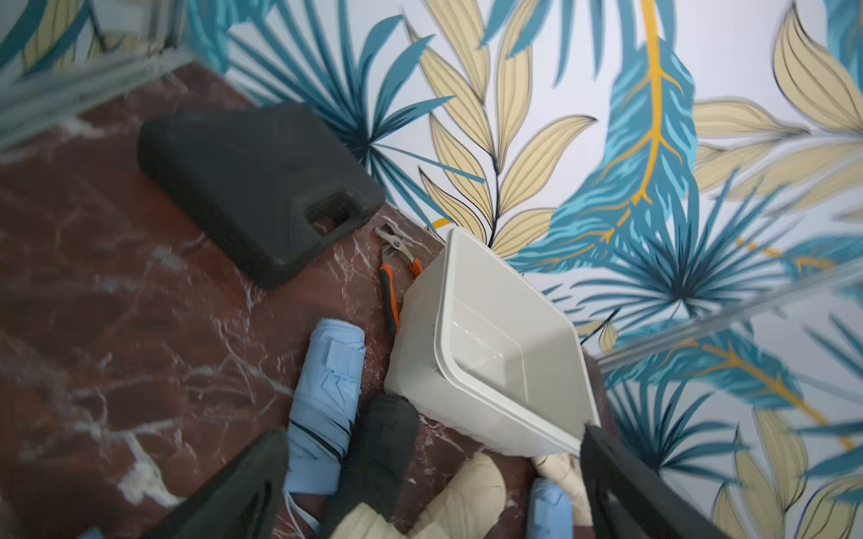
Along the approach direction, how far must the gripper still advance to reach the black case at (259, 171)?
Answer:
Roughly 11.6 inches.
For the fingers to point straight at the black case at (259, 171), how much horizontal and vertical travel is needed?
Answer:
Left: 7.7 inches, then up: 1.0 inches.
